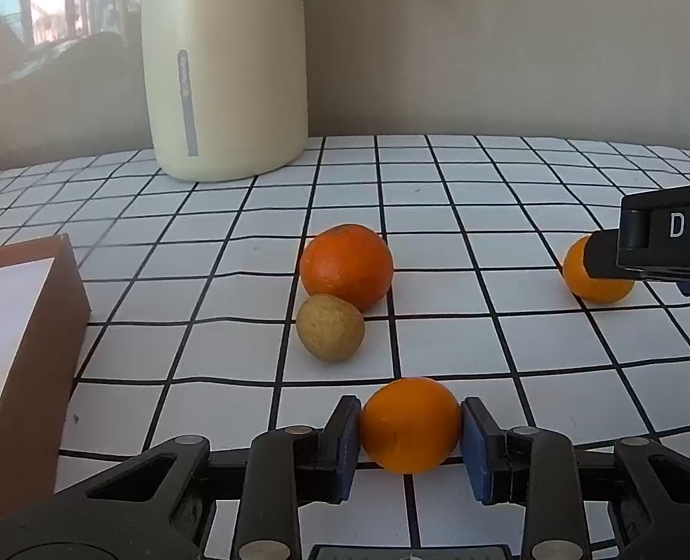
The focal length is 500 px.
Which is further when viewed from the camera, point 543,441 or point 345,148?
point 345,148

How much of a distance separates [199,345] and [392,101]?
33.9 centimetres

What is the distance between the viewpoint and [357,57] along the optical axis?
0.443 m

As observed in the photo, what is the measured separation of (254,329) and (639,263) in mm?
163

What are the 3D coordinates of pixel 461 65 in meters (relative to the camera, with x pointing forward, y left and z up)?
(0.441, -0.107, 0.209)

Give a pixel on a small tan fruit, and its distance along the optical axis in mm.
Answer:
[330, 327], 189 mm

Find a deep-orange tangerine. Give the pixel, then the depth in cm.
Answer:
(346, 266), 21.1 cm

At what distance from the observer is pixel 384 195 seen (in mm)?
340

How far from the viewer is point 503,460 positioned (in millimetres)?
97

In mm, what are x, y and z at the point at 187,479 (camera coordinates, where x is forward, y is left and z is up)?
(81, 29, -35)

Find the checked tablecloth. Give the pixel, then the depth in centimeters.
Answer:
(545, 335), 20.9 centimeters

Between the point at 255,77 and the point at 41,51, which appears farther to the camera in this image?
the point at 41,51

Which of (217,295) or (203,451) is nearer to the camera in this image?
(203,451)

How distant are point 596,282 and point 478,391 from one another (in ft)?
0.271

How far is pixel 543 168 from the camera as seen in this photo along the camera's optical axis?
0.377 m

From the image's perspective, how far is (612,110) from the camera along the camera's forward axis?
0.449m

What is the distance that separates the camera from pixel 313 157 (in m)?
0.407

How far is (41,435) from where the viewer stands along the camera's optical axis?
0.491 ft

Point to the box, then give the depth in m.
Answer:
[34, 362], 0.155 m

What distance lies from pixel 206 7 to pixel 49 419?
279mm

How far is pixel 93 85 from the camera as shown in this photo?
1.505 ft
